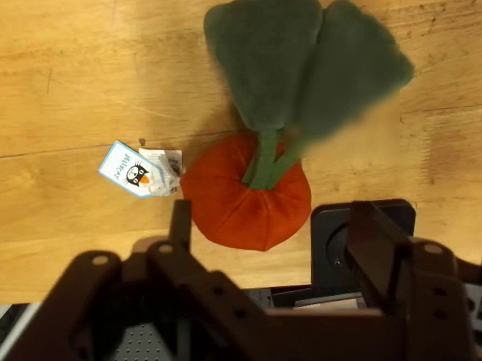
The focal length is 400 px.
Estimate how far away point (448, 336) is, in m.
0.078
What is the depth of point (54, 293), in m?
0.099
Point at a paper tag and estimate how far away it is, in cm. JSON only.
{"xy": [127, 168], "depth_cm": 30.6}
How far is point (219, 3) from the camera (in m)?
0.251
